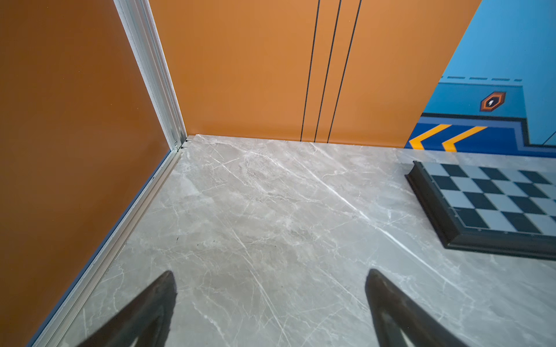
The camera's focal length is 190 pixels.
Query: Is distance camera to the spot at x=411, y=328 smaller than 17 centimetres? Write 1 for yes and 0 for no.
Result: 1
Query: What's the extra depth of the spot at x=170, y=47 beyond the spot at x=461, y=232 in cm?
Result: 13.7 centimetres
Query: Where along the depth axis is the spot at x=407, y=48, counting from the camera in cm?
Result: 38.4 centimetres
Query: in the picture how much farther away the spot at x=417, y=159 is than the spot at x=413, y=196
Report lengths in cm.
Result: 8.4 centimetres
